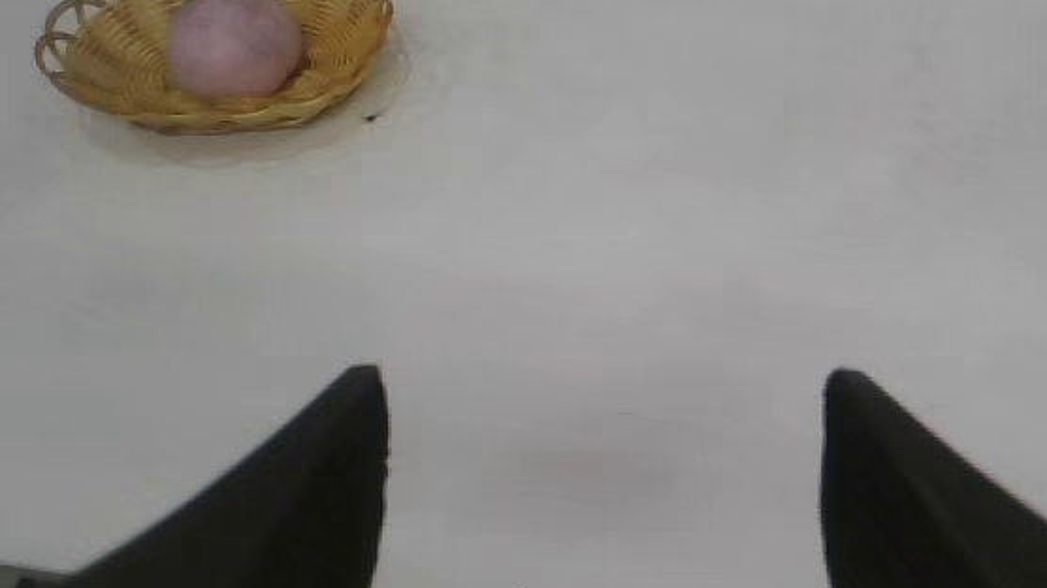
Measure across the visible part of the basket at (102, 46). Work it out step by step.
Actual size ≈ 16.5 cm
Edge pixels: (42, 35), (385, 35)
Size in the image = 385 - 42 = 343 px
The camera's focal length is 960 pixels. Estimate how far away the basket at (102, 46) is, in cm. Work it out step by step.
Depth = focal length × actual size / size in the image = 960 × 16.5 / 343 = 46.2 cm
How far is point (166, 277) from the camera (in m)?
0.415
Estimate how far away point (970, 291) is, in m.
0.393
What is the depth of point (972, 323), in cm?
38.3
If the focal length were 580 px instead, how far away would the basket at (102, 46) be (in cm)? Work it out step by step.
Depth = focal length × actual size / size in the image = 580 × 16.5 / 343 = 27.9 cm
